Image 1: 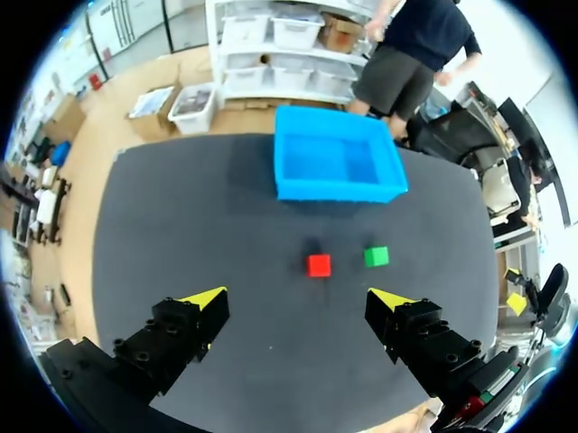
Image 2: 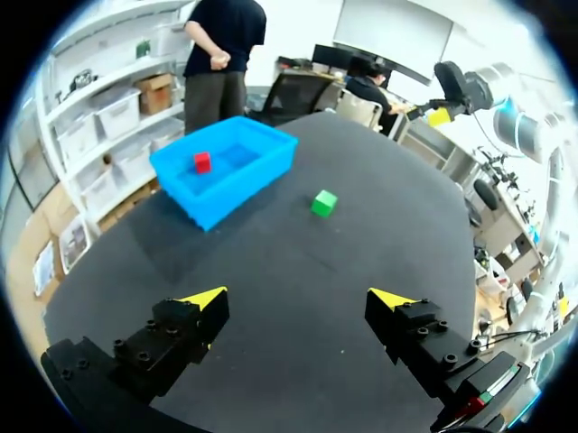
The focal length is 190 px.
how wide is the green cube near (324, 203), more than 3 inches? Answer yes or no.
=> no
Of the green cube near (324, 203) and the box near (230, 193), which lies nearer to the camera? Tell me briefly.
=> The box.
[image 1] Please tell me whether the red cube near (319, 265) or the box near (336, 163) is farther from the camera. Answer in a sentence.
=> The box is the farther one.
